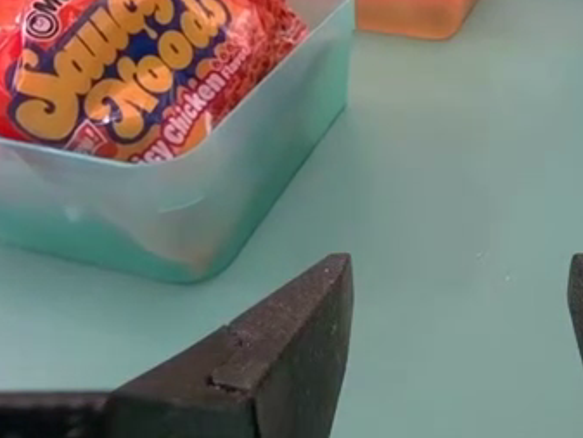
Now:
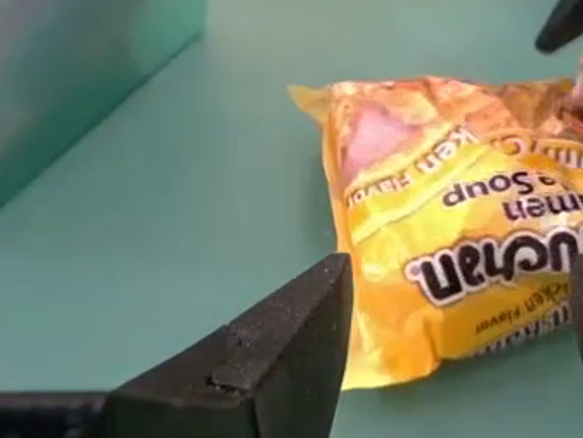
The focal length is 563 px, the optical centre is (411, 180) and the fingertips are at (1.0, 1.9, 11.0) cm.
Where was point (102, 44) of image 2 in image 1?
[289, 126]
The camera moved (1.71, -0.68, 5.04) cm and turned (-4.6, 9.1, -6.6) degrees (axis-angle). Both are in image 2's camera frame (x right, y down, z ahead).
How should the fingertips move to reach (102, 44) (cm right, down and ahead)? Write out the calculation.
In image 1: (289, 126)
Lens distortion: small
With the camera's turn undone = (289, 126) rotated by (4.6, -9.1, 6.6) degrees = (199, 56)
Parallax in x = 199 − 102 = 97 px
Pixels from centre = 199 − 411 = -212 px
Depth = (focal length × move right − pixels from centre × move ahead) / parallax = (563 × 1.71 − (-212) × 5.04) / 97 = (962.73 − (-1068.48)) / 97 = 2031.21 / 97 = 20.9 cm
Right of the camera = (x − centre x) × depth / focal length = (102 − 411) × 20.9 / 563 = -11.5 cm
Down from the camera = (y − centre y) × depth / focal length = (44 − 180) × 20.9 / 563 = -5.0 cm
From the fingertips = (right, down, depth) − fingertips = (-11.5, -5.0, 20.9) − (1.0, 1.9, 11.0) = (-12.5, -6.9, 9.9) cm
Would closing now pinch that exact spot? no
